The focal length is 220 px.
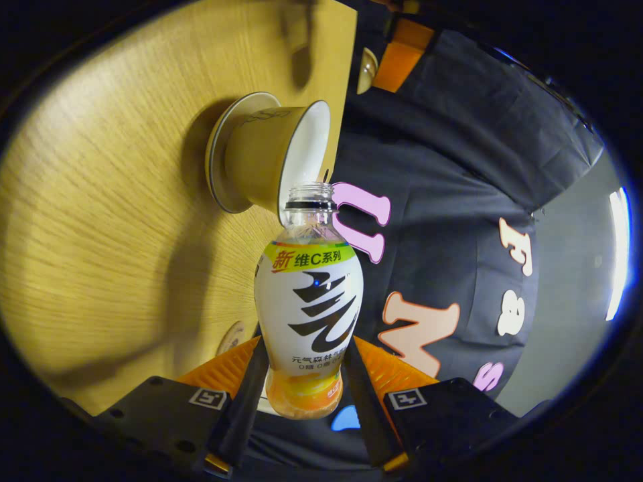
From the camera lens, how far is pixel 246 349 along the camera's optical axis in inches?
4.35

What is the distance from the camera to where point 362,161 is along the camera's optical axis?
0.85 m

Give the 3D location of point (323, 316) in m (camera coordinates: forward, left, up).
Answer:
(0.085, -0.001, -0.036)

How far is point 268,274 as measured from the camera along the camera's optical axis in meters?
0.09

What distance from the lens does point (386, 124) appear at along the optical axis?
83.4 centimetres

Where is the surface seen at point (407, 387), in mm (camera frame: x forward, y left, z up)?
(72, -42, -78)

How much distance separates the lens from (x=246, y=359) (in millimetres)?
98

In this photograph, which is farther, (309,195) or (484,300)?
(484,300)

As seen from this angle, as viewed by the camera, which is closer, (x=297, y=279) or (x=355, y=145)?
(x=297, y=279)

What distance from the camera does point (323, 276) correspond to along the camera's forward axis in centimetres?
8.4

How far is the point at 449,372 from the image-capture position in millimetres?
513

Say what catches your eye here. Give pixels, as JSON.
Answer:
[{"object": "white-labelled plastic water bottle", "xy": [309, 300]}]

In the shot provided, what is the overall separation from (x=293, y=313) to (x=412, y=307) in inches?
25.57

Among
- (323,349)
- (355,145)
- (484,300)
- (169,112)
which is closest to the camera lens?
(169,112)

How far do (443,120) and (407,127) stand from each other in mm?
192

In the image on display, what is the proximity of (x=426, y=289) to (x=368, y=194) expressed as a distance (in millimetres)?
459

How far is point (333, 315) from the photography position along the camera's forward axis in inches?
3.43

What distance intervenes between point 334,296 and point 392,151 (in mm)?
952
